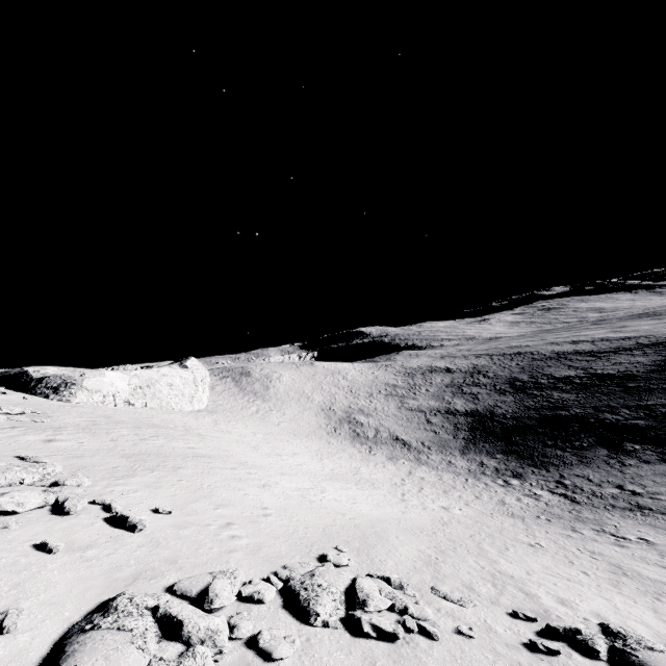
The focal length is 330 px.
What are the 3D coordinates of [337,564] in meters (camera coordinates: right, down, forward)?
(0.17, 8.27, 11.90)

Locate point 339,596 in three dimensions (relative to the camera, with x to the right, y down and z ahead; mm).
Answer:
(191, 7439, 9391)

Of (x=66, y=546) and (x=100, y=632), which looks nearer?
(x=100, y=632)

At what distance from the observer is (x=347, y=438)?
1955 inches

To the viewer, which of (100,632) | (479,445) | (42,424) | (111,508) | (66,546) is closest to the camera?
(100,632)

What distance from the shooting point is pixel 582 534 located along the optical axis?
20516 millimetres

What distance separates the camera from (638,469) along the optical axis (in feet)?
96.8

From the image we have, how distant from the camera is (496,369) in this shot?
76062mm

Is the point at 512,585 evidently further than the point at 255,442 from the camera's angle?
No

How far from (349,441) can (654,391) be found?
41750mm

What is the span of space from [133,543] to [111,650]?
5.13 m

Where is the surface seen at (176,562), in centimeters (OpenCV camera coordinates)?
(-466, 682, 990)

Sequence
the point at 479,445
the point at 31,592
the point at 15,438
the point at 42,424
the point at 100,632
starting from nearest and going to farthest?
the point at 100,632
the point at 31,592
the point at 15,438
the point at 42,424
the point at 479,445

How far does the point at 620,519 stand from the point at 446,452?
23301mm

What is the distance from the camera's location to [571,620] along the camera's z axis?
10.3 metres

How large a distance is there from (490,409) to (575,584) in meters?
44.8

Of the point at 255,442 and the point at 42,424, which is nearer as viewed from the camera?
the point at 42,424

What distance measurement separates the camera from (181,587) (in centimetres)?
854

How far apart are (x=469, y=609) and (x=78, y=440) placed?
72.3 ft

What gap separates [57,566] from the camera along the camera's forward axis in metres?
8.56

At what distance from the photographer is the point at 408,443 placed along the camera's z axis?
48094mm

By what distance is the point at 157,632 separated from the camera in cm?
671

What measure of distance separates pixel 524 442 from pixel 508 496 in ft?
50.1
